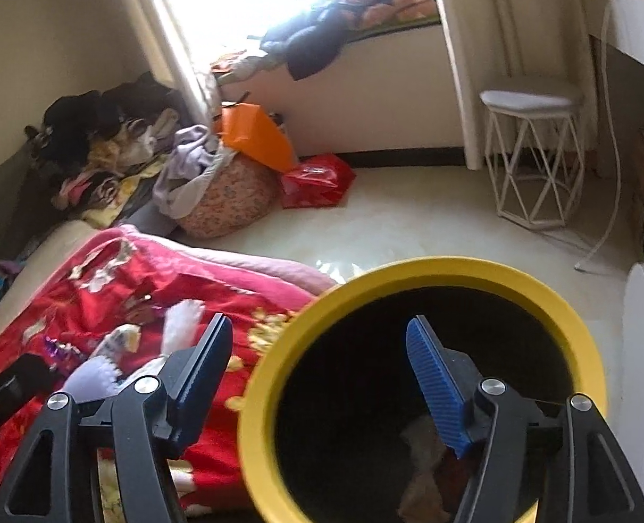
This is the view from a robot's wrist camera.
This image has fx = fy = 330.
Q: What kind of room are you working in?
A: It looks like a bedroom with a bed, piles of clothes and a window.
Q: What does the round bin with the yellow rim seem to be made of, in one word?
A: Plastic
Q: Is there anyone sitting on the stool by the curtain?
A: No, it's empty.
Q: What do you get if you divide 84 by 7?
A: 12
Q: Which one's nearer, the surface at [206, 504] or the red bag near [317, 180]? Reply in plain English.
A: I'd say the surface at [206, 504].
